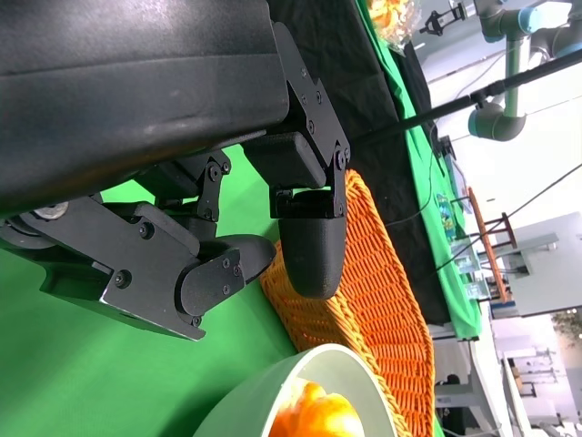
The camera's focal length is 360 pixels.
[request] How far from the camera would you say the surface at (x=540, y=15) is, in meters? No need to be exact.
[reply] 1.17 m
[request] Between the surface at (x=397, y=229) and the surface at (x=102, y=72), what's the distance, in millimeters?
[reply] 954 mm
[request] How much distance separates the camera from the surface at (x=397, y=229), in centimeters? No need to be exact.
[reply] 96 cm
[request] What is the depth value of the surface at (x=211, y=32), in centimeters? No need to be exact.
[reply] 7 cm
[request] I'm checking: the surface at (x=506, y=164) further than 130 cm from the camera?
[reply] yes
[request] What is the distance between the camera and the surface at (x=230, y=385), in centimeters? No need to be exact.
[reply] 27 cm
